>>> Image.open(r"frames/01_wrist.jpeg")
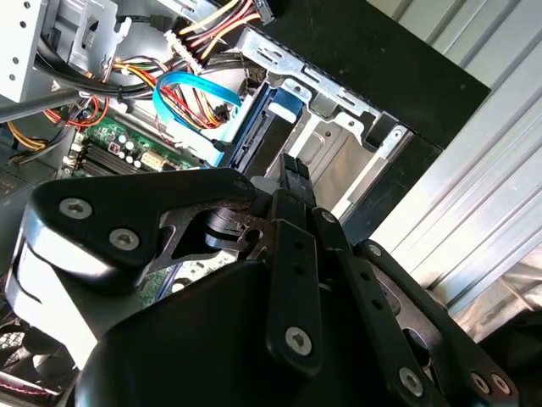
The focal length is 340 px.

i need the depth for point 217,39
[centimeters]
16.1 cm.
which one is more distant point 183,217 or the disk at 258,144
The disk at 258,144.
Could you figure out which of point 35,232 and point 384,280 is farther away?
Point 384,280.
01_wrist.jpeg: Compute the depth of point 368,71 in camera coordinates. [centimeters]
16.2 cm.
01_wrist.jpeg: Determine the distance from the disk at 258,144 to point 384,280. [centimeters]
11.8 cm.
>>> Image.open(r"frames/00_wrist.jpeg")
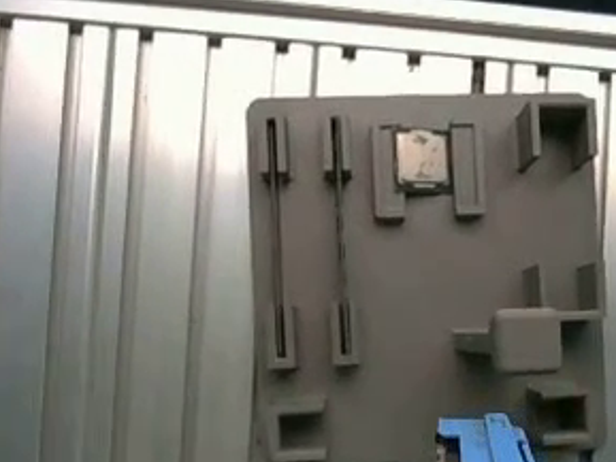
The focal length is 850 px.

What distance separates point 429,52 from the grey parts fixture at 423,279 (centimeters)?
14.0 cm.
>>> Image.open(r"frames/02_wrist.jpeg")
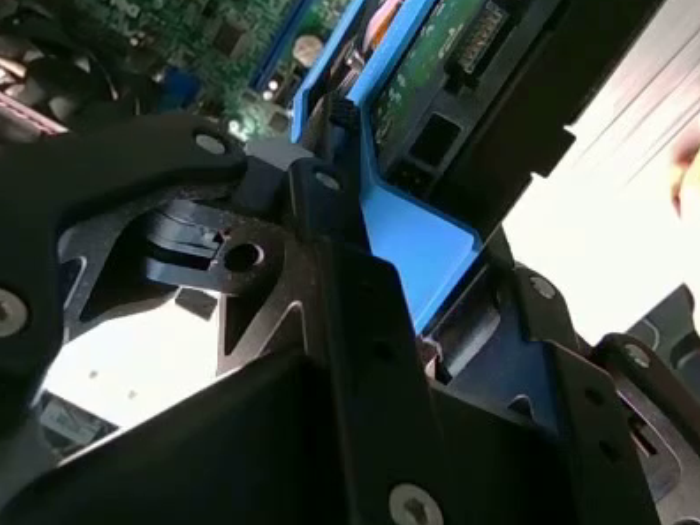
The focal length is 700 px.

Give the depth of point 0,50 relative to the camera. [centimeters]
36.1 cm.
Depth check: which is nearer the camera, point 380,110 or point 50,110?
Point 380,110.
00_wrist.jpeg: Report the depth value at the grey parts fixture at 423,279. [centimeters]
49.7 cm.
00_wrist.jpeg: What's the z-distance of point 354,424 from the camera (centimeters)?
48.8 cm.
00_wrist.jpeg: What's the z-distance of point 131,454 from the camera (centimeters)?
50.3 cm.
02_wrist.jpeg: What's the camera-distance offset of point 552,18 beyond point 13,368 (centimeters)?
5.4 cm.
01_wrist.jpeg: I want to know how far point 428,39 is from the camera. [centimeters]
30.9 cm.
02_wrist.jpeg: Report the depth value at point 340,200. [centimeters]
11.5 cm.
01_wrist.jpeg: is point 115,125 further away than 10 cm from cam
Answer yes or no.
Yes.
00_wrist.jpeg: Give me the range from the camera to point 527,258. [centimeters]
49.5 cm.
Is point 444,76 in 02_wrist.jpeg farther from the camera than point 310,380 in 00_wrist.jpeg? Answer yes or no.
No.
